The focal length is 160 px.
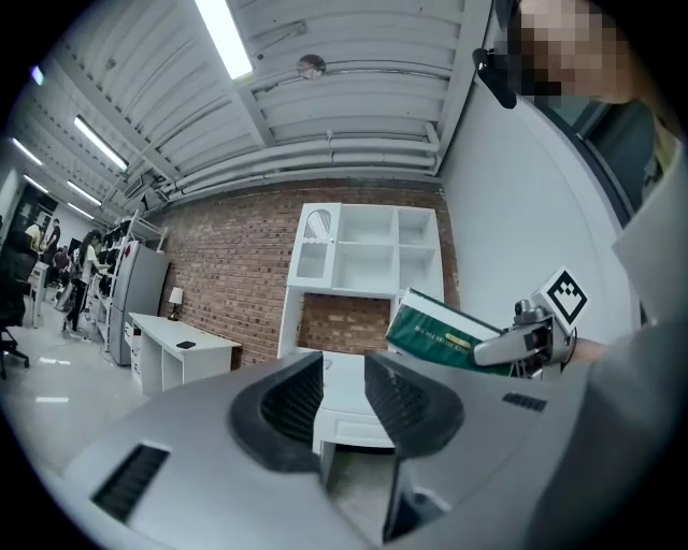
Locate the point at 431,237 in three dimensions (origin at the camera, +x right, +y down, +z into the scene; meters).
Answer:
(0.643, -0.277, 1.113)

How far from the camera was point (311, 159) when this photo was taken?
145.9cm

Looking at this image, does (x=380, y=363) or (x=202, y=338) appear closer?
(x=380, y=363)

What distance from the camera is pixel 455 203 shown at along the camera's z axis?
1.317 meters

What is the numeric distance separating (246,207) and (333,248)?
150.8cm

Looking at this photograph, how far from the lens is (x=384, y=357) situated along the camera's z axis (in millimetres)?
98

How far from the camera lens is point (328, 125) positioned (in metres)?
1.393

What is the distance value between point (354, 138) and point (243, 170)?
54.08 inches

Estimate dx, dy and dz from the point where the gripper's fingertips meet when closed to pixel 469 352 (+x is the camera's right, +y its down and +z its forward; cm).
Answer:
(12.2, 2.9, 2.7)

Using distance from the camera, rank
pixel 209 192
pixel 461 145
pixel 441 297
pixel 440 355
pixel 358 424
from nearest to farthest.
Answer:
pixel 440 355 → pixel 358 424 → pixel 441 297 → pixel 461 145 → pixel 209 192

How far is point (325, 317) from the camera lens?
1.292 metres

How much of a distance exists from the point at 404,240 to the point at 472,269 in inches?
23.57

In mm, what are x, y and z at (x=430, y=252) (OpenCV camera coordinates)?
(615, -159, 1089)

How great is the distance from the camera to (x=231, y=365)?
1249mm

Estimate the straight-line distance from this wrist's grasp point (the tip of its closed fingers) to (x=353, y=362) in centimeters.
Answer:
114.6

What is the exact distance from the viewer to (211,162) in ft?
5.740

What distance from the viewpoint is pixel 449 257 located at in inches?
52.23

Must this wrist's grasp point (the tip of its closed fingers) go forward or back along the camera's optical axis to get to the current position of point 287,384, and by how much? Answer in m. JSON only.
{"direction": "back", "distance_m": 0.040}

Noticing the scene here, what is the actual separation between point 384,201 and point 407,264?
29.38 inches

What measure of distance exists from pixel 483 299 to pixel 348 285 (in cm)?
99.5

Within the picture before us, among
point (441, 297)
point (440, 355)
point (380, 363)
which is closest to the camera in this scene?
point (380, 363)

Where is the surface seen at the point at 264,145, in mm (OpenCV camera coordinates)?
(-913, -1470, 1434)

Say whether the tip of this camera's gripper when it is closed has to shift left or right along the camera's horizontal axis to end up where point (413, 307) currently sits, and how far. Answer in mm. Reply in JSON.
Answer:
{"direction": "right", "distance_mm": 67}

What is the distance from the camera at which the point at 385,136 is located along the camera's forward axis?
4.771ft

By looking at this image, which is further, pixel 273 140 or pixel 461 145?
pixel 273 140

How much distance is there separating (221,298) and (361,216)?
5.324 ft

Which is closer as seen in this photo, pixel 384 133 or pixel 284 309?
pixel 284 309
